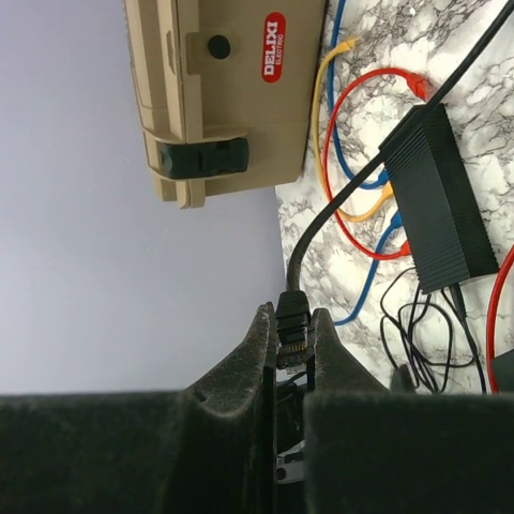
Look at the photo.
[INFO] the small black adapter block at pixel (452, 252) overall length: 13.8 centimeters
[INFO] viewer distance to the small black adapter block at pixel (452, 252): 31.2 centimeters
